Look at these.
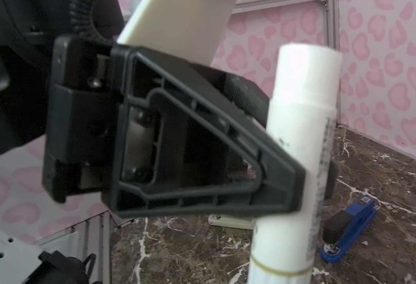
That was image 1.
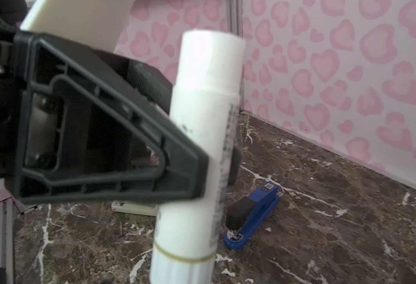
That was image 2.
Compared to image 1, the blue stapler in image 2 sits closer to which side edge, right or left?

left

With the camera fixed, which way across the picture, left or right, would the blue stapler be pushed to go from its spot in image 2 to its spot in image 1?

right

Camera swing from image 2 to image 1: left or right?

left

